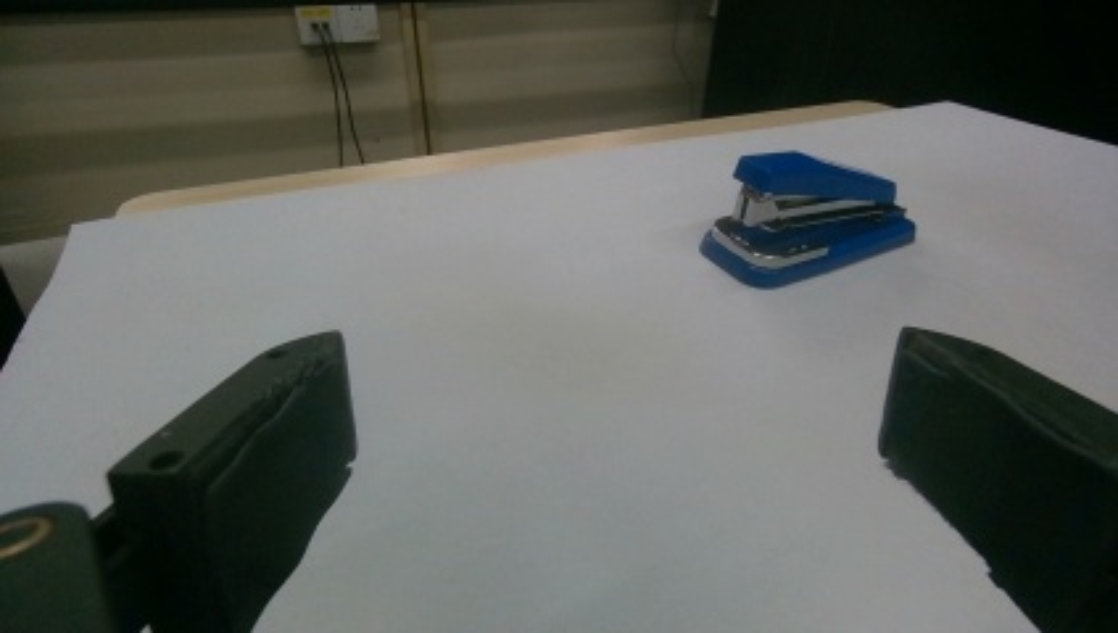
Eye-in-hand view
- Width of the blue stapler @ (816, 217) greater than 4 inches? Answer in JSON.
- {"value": false}
